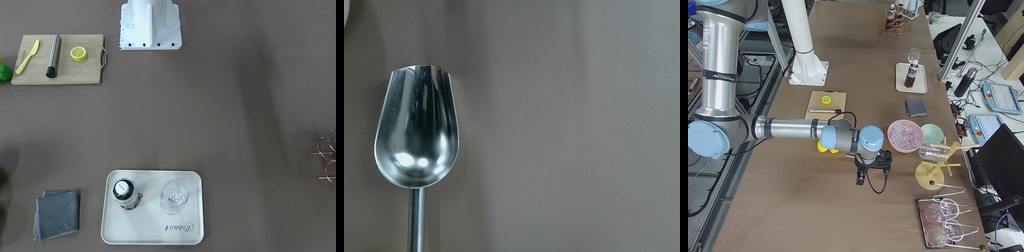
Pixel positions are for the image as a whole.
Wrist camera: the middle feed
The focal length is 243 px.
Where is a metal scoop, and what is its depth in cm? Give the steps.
Location: (417, 130)
Edges: (374, 149), (453, 165)
Size in pixels = sqrt((453 - 374)**2 + (165 - 149)**2) = 81 px
Real size ~ 9.3 cm
Depth = focal length * real size / size in pixels = 243 * 9.3 / 81 = 27.9 cm
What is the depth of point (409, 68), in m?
0.299
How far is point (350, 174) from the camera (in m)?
0.328
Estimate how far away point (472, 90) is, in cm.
31.2
